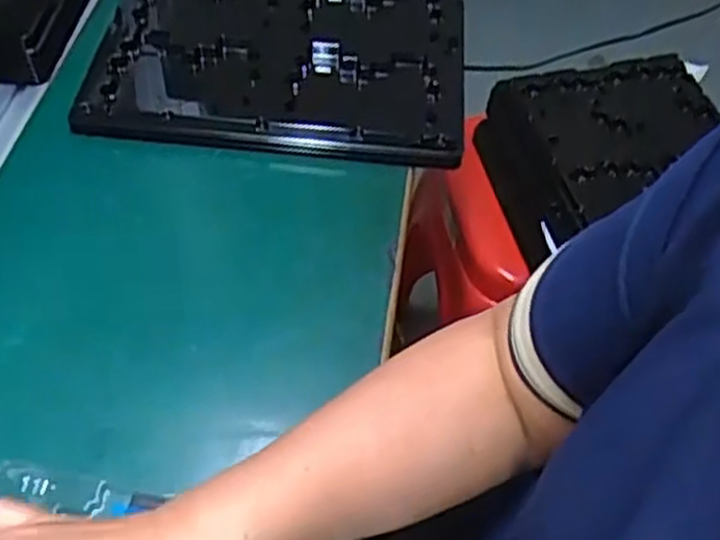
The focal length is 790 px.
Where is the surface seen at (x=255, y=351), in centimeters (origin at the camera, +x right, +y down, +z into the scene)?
(-6.6, 5.1, 48.8)

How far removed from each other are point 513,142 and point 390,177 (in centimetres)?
44.0

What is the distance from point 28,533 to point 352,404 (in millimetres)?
162

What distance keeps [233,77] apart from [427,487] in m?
0.39

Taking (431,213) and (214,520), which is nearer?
(214,520)

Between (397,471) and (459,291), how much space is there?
61.8 cm

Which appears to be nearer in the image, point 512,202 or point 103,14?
point 103,14

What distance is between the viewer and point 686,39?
1.06 meters

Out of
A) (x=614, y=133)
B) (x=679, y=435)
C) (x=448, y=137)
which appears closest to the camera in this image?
(x=679, y=435)

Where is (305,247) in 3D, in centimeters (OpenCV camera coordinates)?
(-3.9, -1.5, 55.6)

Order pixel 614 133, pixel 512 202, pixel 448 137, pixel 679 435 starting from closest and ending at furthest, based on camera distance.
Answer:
pixel 679 435 < pixel 448 137 < pixel 614 133 < pixel 512 202

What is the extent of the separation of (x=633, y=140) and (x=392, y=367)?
1.857 ft

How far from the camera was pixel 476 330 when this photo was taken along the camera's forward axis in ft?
1.43

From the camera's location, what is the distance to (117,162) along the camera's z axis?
0.59 metres

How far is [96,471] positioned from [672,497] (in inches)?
11.72

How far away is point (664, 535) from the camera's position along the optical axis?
24.4 centimetres

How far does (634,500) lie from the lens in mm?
258

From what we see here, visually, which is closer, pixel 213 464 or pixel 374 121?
pixel 213 464

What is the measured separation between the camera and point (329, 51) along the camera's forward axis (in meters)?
0.63

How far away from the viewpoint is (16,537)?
313 millimetres

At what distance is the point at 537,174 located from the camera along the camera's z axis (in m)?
1.01

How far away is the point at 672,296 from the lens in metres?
0.29

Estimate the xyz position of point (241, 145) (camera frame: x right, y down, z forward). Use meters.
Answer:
(-0.089, -0.093, 0.593)
